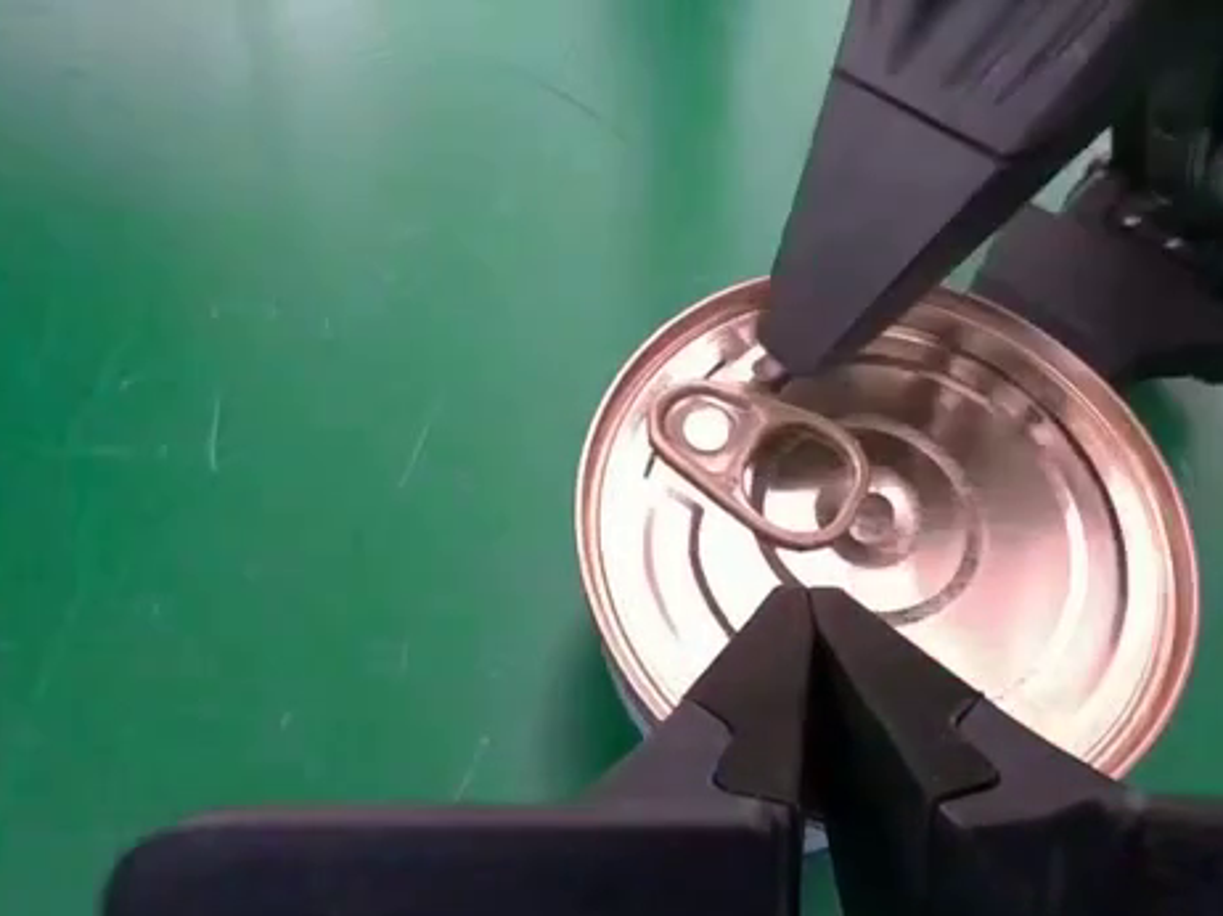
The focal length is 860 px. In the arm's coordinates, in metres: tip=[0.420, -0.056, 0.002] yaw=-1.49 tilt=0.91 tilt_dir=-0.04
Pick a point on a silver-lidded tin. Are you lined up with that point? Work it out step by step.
Silver-lidded tin: at (988, 517)
Going straight down, the gripper lands at: (796, 665)
Gap right in the picture ≈ 0.026 m
Gap up in the picture ≈ 0.018 m
Picture right, in the arm's axes = (cos(yaw), sin(yaw)) = (cos(-1.49), sin(-1.49)) = (0.081, -0.997)
Picture up, in the arm's axes = (-sin(yaw), cos(yaw)) = (0.997, 0.081)
Move = gap right × picture right + gap up × picture up = 0.026 × (0.081, -0.997) + 0.018 × (0.997, 0.081) = (0.020, -0.024) m
Goal = tip + move = (0.420, -0.056) + (0.020, -0.024) = (0.440, -0.080) m
Distance to move = √(0.020² + (-0.024)²) = 0.031 m
Lined up (within 0.02 m)? 0.031 ≥ 0.02, so no
